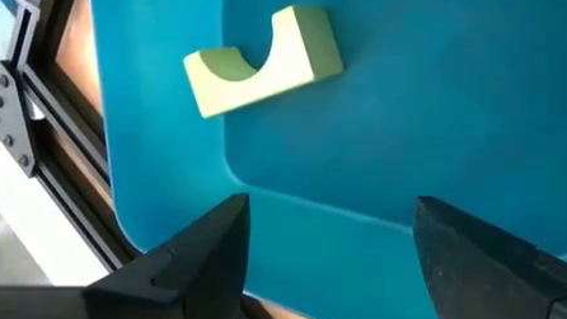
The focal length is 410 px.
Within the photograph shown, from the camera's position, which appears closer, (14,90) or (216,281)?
(216,281)

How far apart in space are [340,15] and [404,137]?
0.059 meters

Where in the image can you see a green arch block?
[262,62]

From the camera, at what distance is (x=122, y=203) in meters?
0.179

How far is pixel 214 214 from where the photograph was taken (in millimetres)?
92

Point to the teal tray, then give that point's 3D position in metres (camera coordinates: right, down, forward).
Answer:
[446,102], at (0.065, -0.023, 0.162)

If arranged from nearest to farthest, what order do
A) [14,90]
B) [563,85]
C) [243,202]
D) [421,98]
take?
[243,202], [563,85], [421,98], [14,90]

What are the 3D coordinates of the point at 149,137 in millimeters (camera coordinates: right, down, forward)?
(-60, -10, 183)

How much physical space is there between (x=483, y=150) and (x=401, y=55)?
0.163 ft

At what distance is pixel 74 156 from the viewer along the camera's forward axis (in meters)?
0.300

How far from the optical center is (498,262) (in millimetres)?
69

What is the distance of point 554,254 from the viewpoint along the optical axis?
158mm

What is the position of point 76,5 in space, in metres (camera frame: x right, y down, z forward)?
(-0.131, -0.097, 0.256)

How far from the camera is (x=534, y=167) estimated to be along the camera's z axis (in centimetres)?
15.3

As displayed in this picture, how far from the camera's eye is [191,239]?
0.257ft

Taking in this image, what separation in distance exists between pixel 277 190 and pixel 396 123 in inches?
2.85

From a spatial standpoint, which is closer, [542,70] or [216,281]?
[216,281]

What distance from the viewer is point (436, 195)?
0.573 feet
